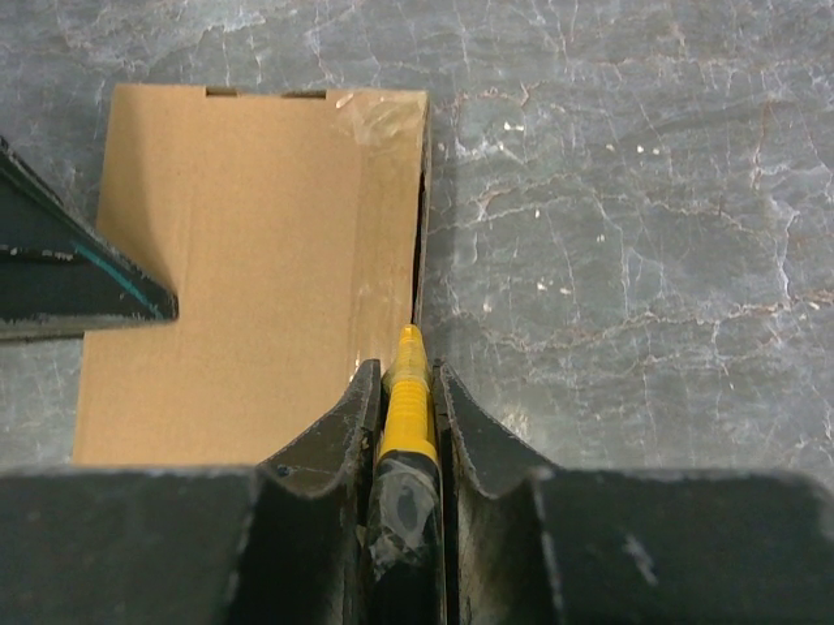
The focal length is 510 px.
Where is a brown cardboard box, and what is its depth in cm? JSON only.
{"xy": [270, 207], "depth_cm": 20.1}
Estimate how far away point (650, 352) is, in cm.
22.2
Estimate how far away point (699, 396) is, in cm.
22.0
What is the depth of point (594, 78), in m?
0.232
